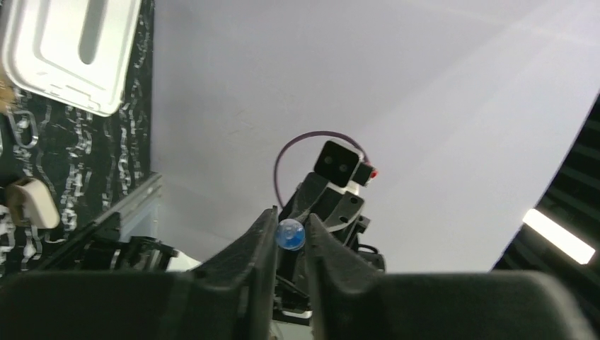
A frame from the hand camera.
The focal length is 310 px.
If I'm looking through this camera, how far away is pixel x=189, y=189?
(a) 79.6 cm
(b) 51.6 cm
a

Is pixel x=482, y=230 less than 49 cm from the camera?
(a) No
(b) Yes
a

From pixel x=189, y=189, how far is pixel x=582, y=167?
(a) 115.9 cm
(b) 232.0 cm
b

How far back from the lens is pixel x=110, y=81?
(a) 49.0 cm
(b) 71.4 cm
a

Give me the range from the camera to pixel x=356, y=226.
(a) 3.8 cm
(b) 7.5 cm
(c) 29.8 cm
(d) 14.9 cm
c

